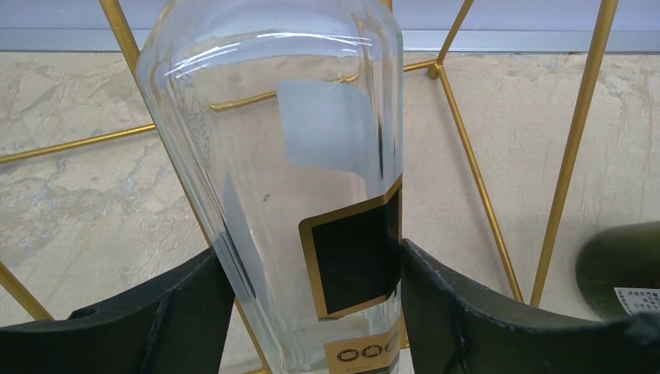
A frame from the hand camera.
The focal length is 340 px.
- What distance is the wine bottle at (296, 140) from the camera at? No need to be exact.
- I'd say 9 cm.
